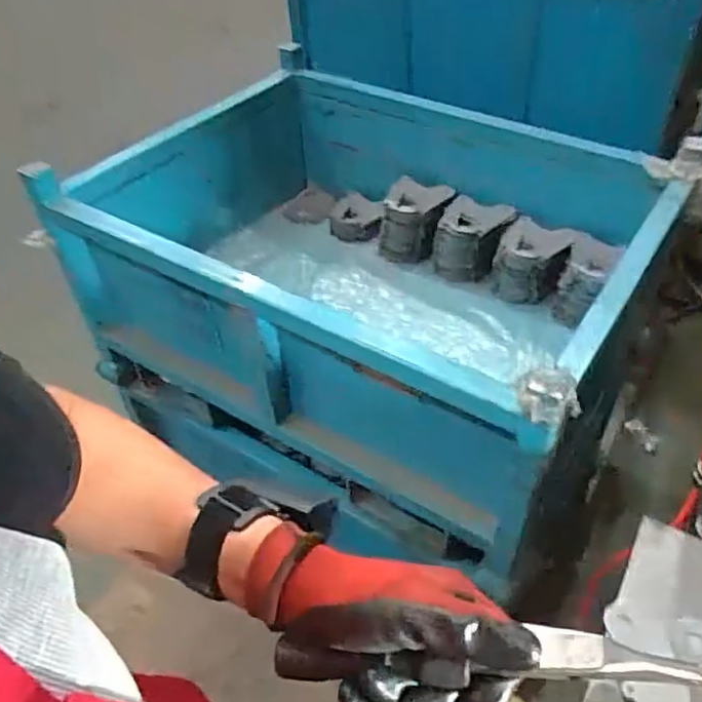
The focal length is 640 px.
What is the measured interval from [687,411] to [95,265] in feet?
4.968

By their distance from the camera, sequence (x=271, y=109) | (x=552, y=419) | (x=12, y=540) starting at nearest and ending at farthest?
(x=12, y=540) < (x=552, y=419) < (x=271, y=109)

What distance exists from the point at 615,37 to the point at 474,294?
1.987 feet

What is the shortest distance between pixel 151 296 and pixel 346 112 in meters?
0.625

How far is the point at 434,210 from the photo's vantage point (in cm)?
130.2

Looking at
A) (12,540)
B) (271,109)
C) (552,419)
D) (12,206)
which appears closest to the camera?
(12,540)

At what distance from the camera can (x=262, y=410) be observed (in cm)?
113.1

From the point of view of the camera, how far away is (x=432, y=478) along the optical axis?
106.6 centimetres

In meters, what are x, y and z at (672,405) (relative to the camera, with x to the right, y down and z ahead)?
(0.902, 0.153, 1.719)

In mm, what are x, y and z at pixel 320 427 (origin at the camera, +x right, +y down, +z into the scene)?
(-50, 132, 1097)

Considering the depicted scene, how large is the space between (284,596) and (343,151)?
127.9cm

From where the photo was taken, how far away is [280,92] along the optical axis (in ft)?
4.520

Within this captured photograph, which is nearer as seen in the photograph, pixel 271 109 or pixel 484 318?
pixel 484 318

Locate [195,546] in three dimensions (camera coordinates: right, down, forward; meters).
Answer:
(-0.086, 0.109, 0.360)

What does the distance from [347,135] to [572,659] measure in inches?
51.96

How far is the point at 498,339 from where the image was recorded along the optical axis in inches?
47.51

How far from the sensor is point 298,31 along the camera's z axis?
1.698 m

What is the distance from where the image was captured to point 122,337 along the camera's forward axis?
1.208 m

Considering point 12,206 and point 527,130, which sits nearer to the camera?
point 12,206

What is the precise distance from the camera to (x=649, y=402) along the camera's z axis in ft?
5.770

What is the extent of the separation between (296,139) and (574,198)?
0.638 metres

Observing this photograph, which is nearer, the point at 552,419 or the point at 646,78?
the point at 552,419

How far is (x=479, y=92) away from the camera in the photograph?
1781mm
